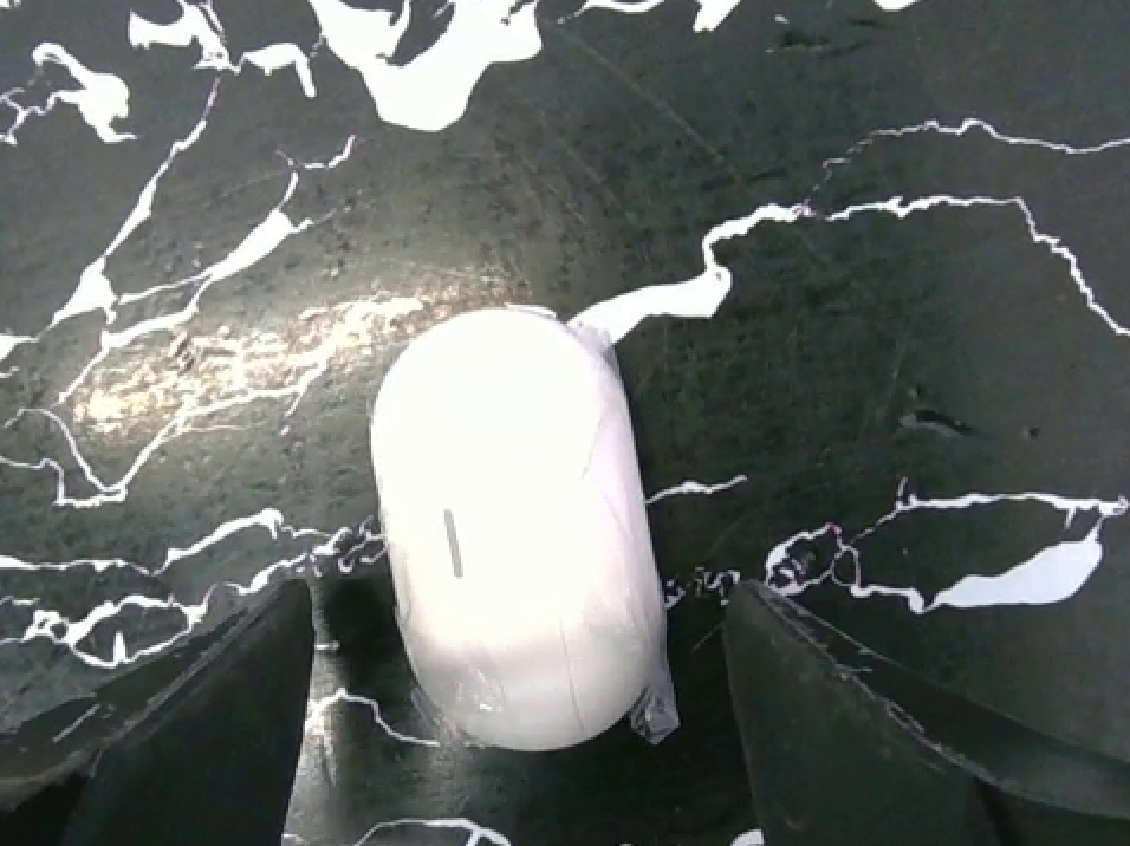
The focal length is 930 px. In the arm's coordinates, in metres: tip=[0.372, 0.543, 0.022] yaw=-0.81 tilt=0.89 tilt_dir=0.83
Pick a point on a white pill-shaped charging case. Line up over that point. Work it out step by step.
White pill-shaped charging case: at (514, 523)
Spot straight below the gripper: (511, 596)
Error right in the picture ≈ 0.003 m
Error up in the picture ≈ 0.013 m
Picture right, in the arm's axes = (cos(yaw), sin(yaw)) = (cos(-0.81), sin(-0.81)) = (0.689, -0.724)
Picture up, in the arm's axes = (-sin(yaw), cos(yaw)) = (0.724, 0.689)
Move = error right · picture right + error up · picture up = 0.003 · (0.689, -0.724) + 0.013 · (0.724, 0.689) = (0.011, 0.007) m
Target = tip + move = (0.372, 0.543) + (0.011, 0.007) = (0.383, 0.550) m
Distance to move = √(0.011² + 0.007²) = 0.013 m
Lined up to begin with (within 0.02 m)? 0.013 < 0.02, so yes
